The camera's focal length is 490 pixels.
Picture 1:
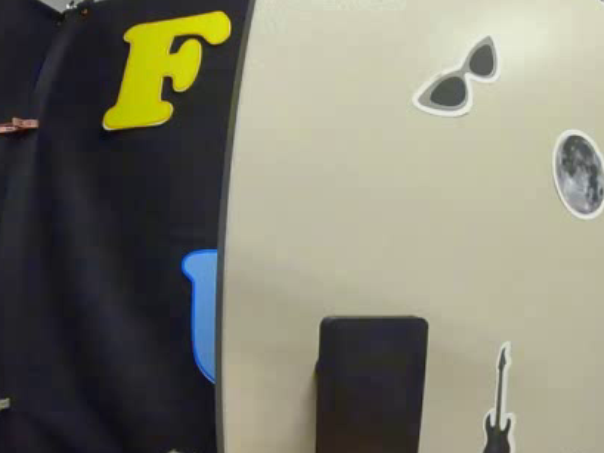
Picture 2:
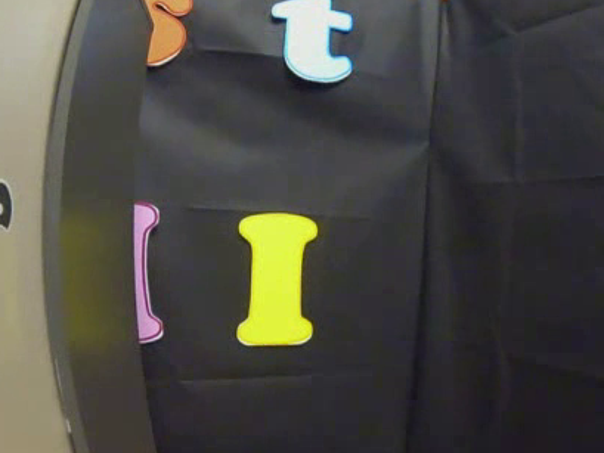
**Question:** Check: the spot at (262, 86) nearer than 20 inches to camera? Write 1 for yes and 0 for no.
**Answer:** 0

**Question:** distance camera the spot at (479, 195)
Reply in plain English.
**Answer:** The depth of the spot at (479, 195) is 37.8 inches.

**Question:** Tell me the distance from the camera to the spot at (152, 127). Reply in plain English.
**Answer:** The camera is separated from the spot at (152, 127) by 37.7 inches.

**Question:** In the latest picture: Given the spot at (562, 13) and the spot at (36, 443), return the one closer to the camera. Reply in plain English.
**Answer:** Between the spot at (562, 13) and the spot at (36, 443), the lens is nearest to the spot at (36, 443).

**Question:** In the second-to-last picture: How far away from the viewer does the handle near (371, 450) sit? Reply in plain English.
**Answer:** By my estimate, the handle near (371, 450) is 5.4 inches from the camera.

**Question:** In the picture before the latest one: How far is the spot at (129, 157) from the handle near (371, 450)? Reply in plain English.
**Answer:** The actual distance between the spot at (129, 157) and the handle near (371, 450) is close to 38.4 inches.

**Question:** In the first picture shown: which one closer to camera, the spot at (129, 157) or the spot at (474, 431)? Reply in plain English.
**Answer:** Between the spot at (129, 157) and the spot at (474, 431), the one closer to the camera is the spot at (474, 431).

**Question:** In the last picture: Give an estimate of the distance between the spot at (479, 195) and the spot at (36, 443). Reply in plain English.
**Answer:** The estimated distance from the spot at (36, 443) to the spot at (479, 195) is 36.6 inches.

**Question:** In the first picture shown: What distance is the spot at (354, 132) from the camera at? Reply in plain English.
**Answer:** The range from the camera to the spot at (354, 132) is 7.5 inches.

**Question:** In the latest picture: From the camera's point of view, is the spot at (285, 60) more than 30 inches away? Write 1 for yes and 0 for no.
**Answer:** 1

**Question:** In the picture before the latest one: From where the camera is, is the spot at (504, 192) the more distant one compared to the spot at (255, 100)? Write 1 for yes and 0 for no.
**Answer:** 1

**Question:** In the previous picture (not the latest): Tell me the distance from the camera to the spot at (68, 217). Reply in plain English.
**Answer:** The spot at (68, 217) has a depth from the camera of 39.4 inches.

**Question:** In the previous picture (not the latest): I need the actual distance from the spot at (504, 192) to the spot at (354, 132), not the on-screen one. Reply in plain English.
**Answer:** The real-world distance between the spot at (504, 192) and the spot at (354, 132) is approximately 3.3 inches.

